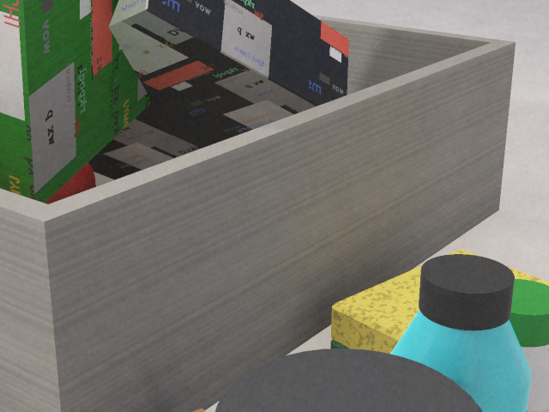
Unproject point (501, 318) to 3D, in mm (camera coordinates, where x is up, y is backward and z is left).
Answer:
(-36, -300, -72)

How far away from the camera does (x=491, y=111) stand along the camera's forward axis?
0.62 meters

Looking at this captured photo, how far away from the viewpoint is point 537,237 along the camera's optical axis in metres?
0.62

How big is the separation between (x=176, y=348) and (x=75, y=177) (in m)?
0.22

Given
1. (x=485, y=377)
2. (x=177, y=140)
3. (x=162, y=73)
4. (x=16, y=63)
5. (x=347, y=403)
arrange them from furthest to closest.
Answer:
(x=177, y=140) → (x=162, y=73) → (x=16, y=63) → (x=485, y=377) → (x=347, y=403)

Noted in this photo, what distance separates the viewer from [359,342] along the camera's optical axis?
0.47 meters

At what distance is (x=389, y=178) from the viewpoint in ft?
1.73

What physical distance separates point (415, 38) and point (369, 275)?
0.672ft

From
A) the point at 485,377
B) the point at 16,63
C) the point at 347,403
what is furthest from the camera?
the point at 16,63

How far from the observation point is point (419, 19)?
1380 mm

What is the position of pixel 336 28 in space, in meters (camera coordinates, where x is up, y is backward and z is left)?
(0.131, -0.696, -0.046)

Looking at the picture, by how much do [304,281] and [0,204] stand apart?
0.18m

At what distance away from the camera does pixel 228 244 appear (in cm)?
41.9

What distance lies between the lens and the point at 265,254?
445 mm

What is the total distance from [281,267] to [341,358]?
0.552 feet

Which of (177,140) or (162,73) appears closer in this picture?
(162,73)

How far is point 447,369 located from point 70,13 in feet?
0.82

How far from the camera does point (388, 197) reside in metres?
0.53

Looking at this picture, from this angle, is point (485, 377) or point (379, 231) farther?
point (379, 231)

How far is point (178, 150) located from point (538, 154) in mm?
326

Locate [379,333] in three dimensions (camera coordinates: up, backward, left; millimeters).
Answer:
(-61, -453, -50)

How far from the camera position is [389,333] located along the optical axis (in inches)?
17.69
